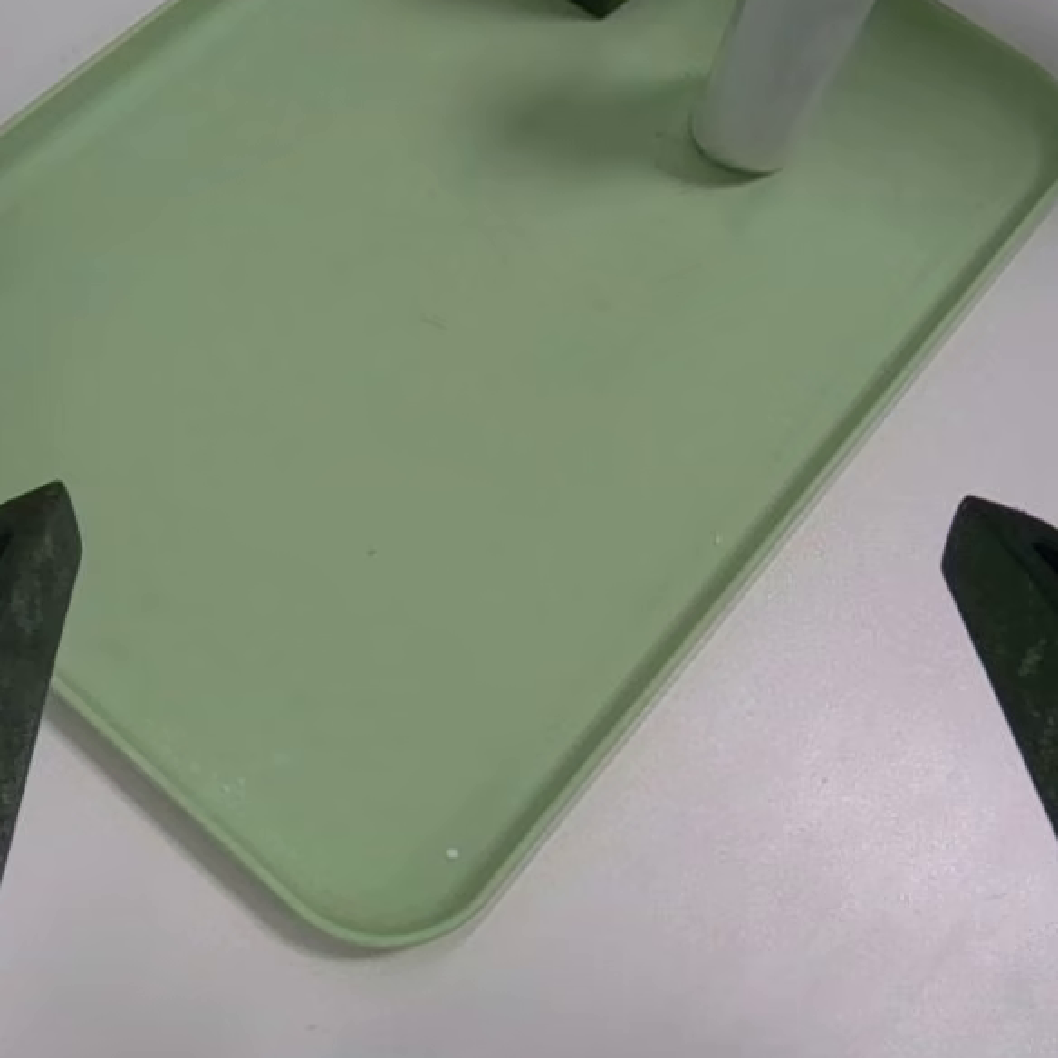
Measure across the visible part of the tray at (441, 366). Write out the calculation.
Physical size ≈ 27.1 cm
Edge pixels: (150, 19), (753, 568)
Size in the image = sqrt((753 - 150)^2 + (568 - 19)^2) = 815 px
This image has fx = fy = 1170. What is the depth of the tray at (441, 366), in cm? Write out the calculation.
Distance = focal length * physical size / size in the image = 1170 * 27.1 / 815 = 38.9 cm
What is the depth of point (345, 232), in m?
0.38
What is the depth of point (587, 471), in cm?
35.0
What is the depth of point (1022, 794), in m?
0.32
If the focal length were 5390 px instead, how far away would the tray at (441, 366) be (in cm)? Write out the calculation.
Distance = focal length * physical size / size in the image = 5390 * 27.1 / 815 = 179.2 cm
